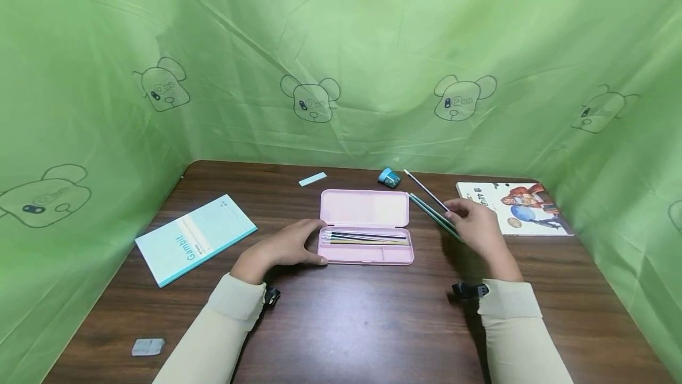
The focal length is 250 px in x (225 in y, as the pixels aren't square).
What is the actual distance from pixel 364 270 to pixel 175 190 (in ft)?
1.71

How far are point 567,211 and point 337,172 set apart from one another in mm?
591

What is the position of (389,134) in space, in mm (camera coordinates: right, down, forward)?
(113, -153, 599)

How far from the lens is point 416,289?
0.49 m

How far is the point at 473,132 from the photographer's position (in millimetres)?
592

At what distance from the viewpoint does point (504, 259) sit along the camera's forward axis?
1.343 ft

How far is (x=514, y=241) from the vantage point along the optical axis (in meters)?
0.57

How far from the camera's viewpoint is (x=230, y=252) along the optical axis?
52.7 centimetres

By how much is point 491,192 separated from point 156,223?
0.83 metres

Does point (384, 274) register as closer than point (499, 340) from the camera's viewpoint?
No

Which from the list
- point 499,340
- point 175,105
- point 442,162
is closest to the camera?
point 499,340

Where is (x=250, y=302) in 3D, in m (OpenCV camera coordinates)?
(-0.137, 0.182, 0.367)

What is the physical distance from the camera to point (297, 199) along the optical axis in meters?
0.61

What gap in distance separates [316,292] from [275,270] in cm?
9.6

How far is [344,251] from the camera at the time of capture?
52.4cm

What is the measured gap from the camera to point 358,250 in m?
0.53

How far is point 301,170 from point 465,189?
44.9cm

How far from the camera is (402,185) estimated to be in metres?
0.67

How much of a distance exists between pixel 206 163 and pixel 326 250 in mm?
458

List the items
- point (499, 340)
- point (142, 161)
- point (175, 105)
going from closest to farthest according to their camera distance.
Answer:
1. point (499, 340)
2. point (142, 161)
3. point (175, 105)

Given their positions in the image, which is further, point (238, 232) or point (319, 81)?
point (238, 232)

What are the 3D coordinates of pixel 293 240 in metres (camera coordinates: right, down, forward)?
(-0.088, 0.098, 0.444)

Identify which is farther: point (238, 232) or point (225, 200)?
point (225, 200)
